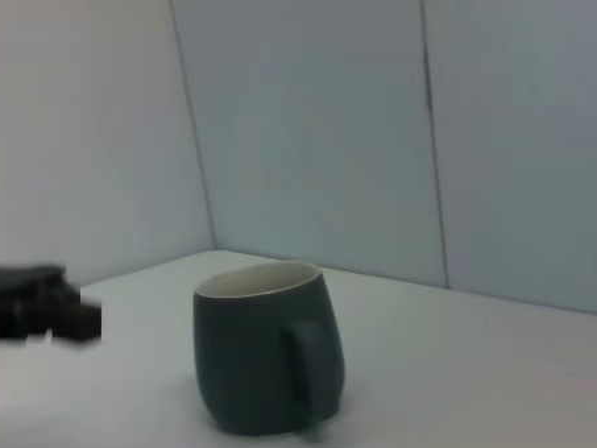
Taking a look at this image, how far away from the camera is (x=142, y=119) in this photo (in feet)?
3.362

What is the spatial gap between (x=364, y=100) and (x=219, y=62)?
26.1cm

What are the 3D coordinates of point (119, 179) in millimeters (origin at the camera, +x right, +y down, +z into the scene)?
(-227, -56, 1006)

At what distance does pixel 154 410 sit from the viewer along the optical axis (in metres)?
0.548

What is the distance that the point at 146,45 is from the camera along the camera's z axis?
102.5cm

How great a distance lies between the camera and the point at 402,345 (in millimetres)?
618

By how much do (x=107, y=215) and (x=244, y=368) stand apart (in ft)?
1.823

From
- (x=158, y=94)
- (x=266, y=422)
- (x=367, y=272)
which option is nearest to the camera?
(x=266, y=422)

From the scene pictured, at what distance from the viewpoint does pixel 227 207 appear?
102.7cm

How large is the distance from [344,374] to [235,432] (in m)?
0.105

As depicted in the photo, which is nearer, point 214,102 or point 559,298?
point 559,298

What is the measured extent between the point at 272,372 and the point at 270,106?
1.525ft

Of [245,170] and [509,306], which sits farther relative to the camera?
[245,170]

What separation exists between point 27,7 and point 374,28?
0.433m

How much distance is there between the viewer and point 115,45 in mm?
998

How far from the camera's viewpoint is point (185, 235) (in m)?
1.064

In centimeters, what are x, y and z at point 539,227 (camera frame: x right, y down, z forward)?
(18.9, 0.3, 63.7)

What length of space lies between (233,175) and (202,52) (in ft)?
0.512

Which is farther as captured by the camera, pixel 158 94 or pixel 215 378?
pixel 158 94

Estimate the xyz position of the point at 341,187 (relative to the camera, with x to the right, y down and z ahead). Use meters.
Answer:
(0.045, -0.037, 0.826)

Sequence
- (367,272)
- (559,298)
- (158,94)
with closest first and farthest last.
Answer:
(559,298)
(367,272)
(158,94)

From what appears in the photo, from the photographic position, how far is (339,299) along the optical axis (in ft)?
2.493

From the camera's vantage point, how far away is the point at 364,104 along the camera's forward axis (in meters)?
0.772
